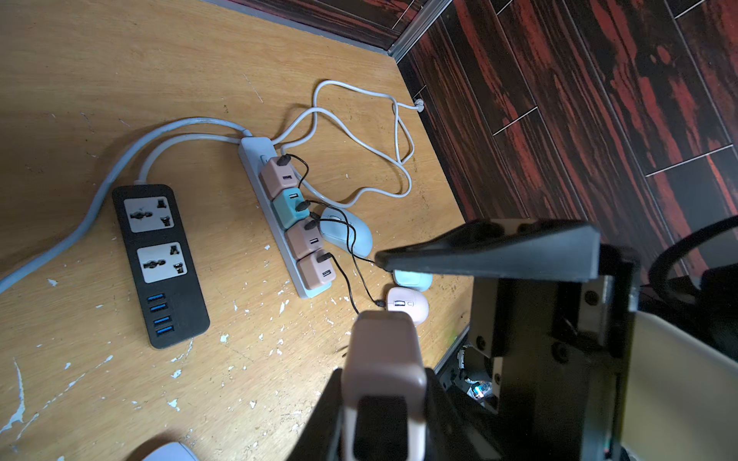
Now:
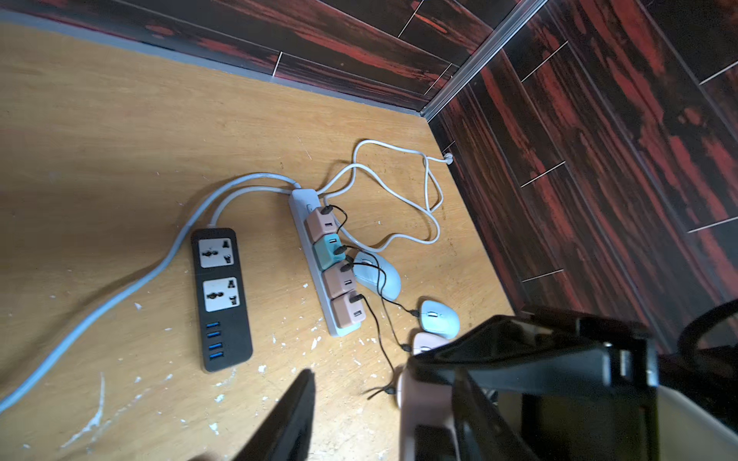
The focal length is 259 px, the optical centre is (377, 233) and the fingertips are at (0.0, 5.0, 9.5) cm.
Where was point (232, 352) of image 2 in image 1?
[184, 325]
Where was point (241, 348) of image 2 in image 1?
[195, 319]
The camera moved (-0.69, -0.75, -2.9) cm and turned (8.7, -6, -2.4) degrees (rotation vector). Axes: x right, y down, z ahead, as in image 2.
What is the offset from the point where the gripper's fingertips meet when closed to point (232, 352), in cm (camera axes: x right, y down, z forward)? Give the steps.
Same point in image 1: (184, 325)
Lens distortion: small
With the camera's turn undone = (184, 325) rotated by (-8.7, 6, 2.4) degrees = (209, 356)
Parallax in x = 209 - 232 = -23 px
Pixels from centre = 209 - 377 = -168 px
Depth = (focal length × move right - pixels from centre × move ahead) / parallax = (259 × (-0.69) - (-168) × (-2.9)) / (-23) = (-178.71 - 487.2) / (-23) = -665.91 / (-23) = 29.0 cm
Right of the camera ≈ -16.3 cm
Down from the camera ≈ 12.6 cm
From the fingertips = (right, down, depth) - fingertips = (-16.3, 12.6, 29.0) - (0.0, 5.0, 9.5) = (-16.3, 7.6, 19.5) cm
If I closed now, would that point be between the fingertips? no
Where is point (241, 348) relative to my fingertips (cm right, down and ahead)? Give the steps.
Same point in image 1: (195, 319)
Lens distortion: small
With the camera's turn undone = (195, 319) rotated by (-8.7, 6, 2.4) degrees = (219, 350)
Parallax in x = 219 - 241 = -22 px
Pixels from centre = 219 - 377 = -158 px
Depth = (focal length × move right - pixels from centre × move ahead) / parallax = (259 × (-0.69) - (-158) × (-2.9)) / (-22) = (-178.71 - 458.2) / (-22) = -636.91 / (-22) = 29.0 cm
Right of the camera ≈ -15.3 cm
Down from the camera ≈ 12.1 cm
From the fingertips = (right, down, depth) - fingertips = (-15.3, 12.1, 29.0) - (0.0, 5.0, 9.5) = (-15.3, 7.1, 19.5) cm
If I closed now, would that point be between the fingertips? no
